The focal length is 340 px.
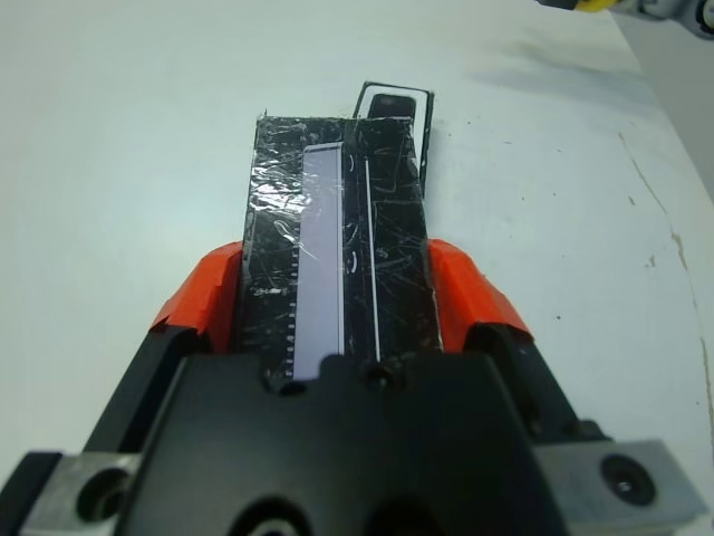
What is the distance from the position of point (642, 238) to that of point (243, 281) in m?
0.24

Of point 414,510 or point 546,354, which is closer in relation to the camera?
point 414,510

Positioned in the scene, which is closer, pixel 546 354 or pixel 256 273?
pixel 256 273

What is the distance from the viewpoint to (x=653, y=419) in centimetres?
14.3

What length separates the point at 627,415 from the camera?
5.62 inches

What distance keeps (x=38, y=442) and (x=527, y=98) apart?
38.4 centimetres

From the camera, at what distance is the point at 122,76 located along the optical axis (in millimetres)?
255

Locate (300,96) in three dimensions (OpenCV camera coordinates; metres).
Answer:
(-0.027, -0.143, 0.260)

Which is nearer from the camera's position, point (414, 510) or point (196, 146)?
point (414, 510)

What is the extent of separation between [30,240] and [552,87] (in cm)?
40.3

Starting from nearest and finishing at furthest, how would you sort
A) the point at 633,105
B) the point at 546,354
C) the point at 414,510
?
the point at 414,510, the point at 546,354, the point at 633,105

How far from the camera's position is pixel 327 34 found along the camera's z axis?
32.2 centimetres

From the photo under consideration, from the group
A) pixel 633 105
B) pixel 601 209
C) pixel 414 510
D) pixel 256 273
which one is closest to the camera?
pixel 414 510

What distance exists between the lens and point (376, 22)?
345 millimetres

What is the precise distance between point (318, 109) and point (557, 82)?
8.99 inches

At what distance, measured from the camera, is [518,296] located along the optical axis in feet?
0.57

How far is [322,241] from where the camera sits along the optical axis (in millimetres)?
112

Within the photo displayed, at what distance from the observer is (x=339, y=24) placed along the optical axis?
33.6cm

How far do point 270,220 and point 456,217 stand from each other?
128 millimetres

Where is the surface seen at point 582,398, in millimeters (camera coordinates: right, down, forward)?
(108, 51, 146)

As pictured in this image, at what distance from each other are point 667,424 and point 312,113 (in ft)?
0.88

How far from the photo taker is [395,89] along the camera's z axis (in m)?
0.24

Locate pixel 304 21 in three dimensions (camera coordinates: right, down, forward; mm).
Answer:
(-32, -258, 333)
